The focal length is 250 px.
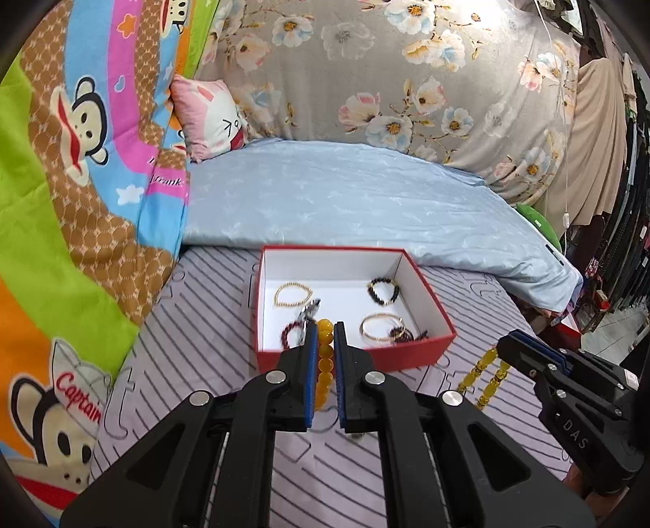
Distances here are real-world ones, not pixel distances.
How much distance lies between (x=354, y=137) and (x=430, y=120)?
378 millimetres

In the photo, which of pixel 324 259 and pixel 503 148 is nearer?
pixel 324 259

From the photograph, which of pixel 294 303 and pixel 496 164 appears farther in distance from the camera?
pixel 496 164

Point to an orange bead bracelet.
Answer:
(324, 366)

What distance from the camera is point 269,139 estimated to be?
1.001 m

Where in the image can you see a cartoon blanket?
(61, 203)

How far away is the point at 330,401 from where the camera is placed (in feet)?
0.802

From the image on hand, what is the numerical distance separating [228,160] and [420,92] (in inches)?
33.88

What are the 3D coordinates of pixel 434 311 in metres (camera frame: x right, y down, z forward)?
(0.146, 0.064, 0.307)

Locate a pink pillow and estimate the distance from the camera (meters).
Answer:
[211, 118], 0.714 meters

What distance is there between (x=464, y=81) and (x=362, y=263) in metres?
1.071

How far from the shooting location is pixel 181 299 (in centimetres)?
32.6

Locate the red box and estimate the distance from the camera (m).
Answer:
[410,353], 0.257 m

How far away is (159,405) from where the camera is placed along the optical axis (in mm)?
195

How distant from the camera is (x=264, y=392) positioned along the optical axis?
66 mm

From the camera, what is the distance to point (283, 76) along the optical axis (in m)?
0.828

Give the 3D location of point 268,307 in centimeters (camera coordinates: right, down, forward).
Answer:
(-8.0, 6.1, 34.4)

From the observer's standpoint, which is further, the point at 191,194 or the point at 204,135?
the point at 204,135

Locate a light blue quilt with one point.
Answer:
(345, 203)

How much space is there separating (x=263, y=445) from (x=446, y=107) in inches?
50.08

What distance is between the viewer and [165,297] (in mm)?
324

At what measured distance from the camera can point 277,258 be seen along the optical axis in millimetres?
370
